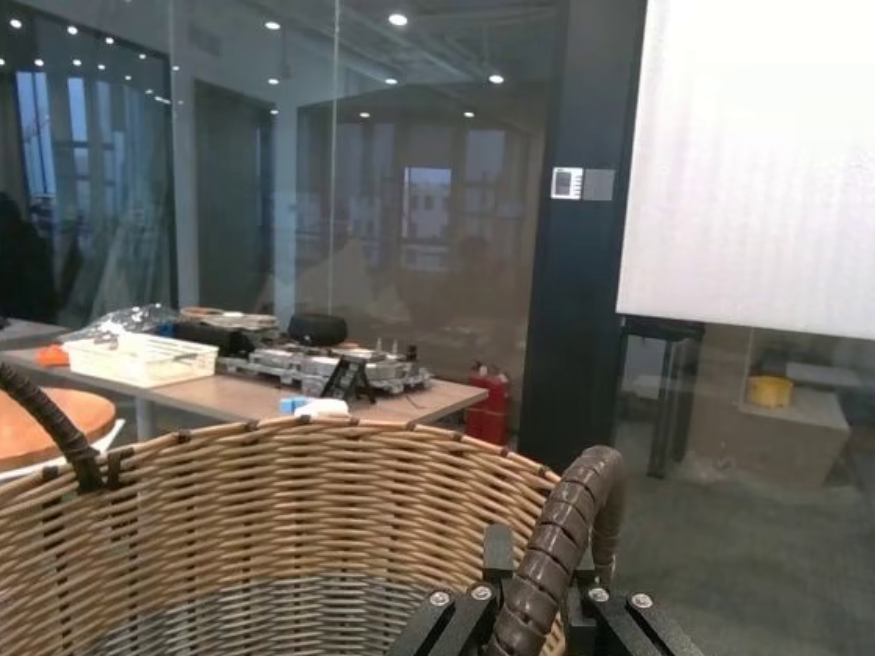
Input: Actual length of the basket near (144, 360), please.
A: 21 centimeters
B: 42 centimeters
C: 6 centimeters
D: 11 centimeters
Output: B: 42 centimeters
Input: distance camera the brown handle near (586, 501)
A: 10 centimeters
B: 6 centimeters
C: 16 centimeters
Output: C: 16 centimeters
Input: camera to the basket near (144, 360) distance pls
A: 330 centimeters
B: 648 centimeters
C: 168 centimeters
Output: C: 168 centimeters
